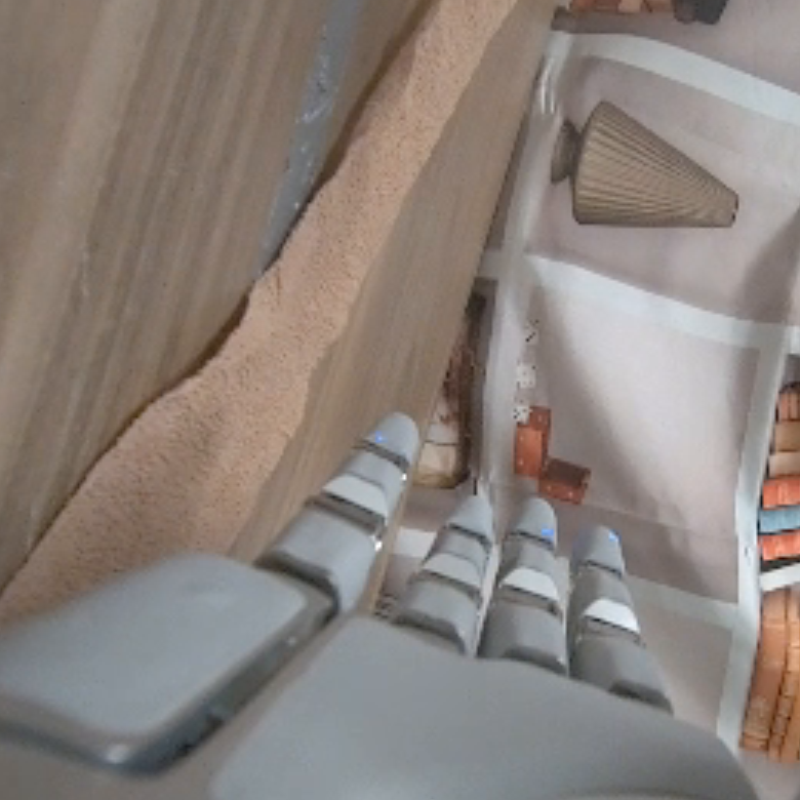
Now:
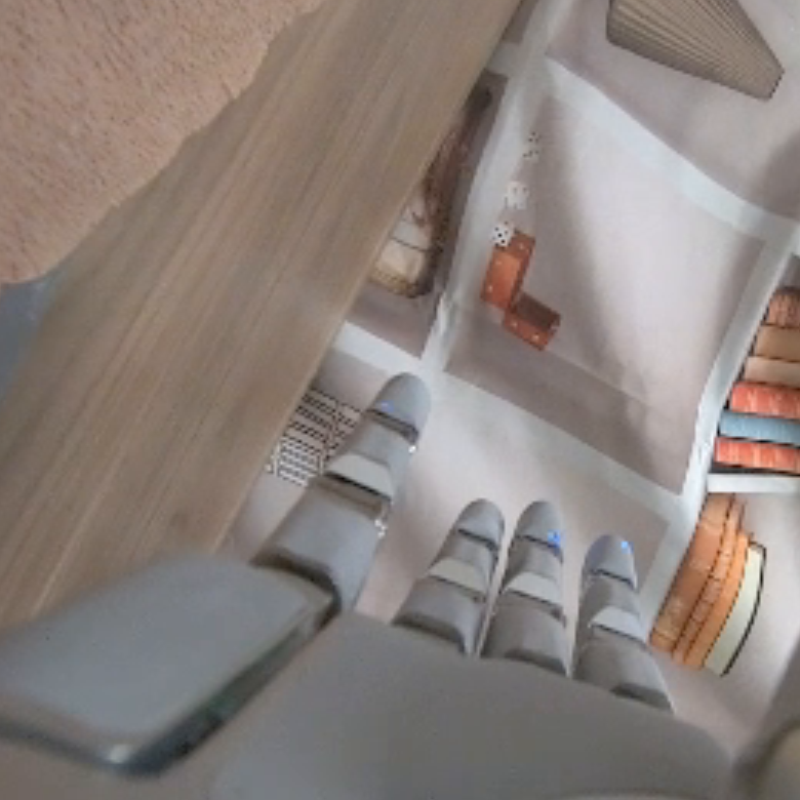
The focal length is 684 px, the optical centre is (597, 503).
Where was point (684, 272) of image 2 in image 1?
[692, 397]
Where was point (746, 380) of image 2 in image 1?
[773, 476]
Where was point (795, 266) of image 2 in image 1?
[793, 363]
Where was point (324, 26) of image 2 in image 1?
[347, 338]
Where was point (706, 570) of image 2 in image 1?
[779, 667]
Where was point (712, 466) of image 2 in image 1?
[761, 566]
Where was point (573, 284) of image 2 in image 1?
[594, 438]
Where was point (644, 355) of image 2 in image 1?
[673, 482]
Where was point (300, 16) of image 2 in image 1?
[329, 346]
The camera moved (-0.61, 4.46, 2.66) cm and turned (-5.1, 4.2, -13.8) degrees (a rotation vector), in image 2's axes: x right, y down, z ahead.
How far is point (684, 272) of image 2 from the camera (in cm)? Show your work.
Match in image 1: (692, 397)
Lens distortion: small, but non-square pixels can throw off triangulation
Depth by eye ≈ 46.7 cm
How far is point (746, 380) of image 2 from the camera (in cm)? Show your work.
Match in image 1: (773, 476)
Lens distortion: small, but non-square pixels can throw off triangulation
Depth by eye ≈ 48.7 cm
